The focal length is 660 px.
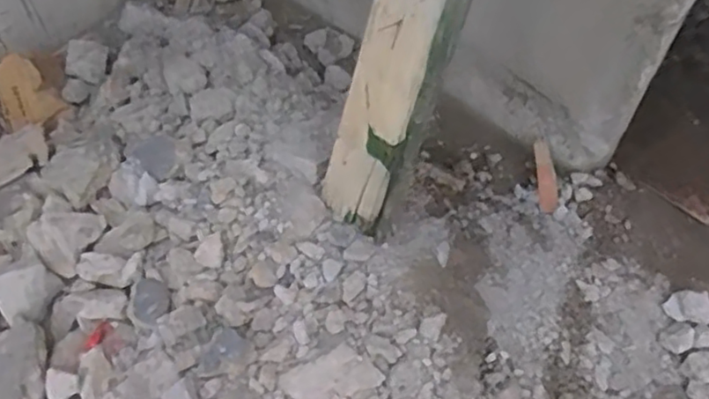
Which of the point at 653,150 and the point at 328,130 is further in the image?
the point at 653,150

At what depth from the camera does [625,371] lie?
1.35 m

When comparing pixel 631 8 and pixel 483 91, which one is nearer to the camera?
pixel 631 8

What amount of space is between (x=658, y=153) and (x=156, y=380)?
1.28 metres

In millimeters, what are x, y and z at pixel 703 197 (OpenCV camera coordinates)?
(860, -4, 1602)

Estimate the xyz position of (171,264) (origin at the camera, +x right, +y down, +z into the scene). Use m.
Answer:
(-0.355, 0.127, 1.294)

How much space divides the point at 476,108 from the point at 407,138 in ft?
2.02

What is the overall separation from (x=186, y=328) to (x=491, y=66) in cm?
91.1

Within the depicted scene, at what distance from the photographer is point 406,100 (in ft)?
3.72

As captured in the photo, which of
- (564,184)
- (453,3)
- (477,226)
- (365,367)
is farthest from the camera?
(564,184)

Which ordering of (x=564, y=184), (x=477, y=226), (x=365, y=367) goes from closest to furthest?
1. (x=365, y=367)
2. (x=477, y=226)
3. (x=564, y=184)

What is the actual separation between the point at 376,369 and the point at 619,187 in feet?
2.68

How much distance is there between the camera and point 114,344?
49.38 inches

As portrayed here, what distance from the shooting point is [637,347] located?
4.546ft

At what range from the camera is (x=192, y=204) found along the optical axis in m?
1.35

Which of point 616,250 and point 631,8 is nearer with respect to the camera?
point 631,8

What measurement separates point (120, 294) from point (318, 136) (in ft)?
1.70

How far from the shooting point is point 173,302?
125.2cm

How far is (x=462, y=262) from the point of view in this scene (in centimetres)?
130.7

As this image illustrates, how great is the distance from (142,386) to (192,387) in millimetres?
89

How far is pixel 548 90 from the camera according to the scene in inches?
58.96

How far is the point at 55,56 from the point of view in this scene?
178.9 cm

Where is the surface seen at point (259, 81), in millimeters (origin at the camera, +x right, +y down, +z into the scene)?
(-226, -280, 1585)
